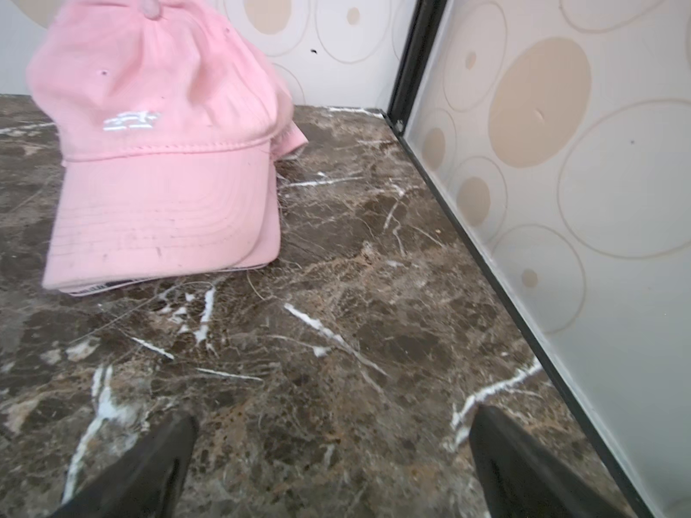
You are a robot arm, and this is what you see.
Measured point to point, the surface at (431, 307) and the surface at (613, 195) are 6.4in apart.
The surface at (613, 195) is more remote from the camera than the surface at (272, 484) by 3.3in.
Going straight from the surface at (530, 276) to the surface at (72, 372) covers 14.8in.
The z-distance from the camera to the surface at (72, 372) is 6.4in.
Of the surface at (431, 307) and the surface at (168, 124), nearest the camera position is the surface at (168, 124).
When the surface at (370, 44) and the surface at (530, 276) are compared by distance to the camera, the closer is the surface at (530, 276).
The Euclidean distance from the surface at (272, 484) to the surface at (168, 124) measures 8.0in.
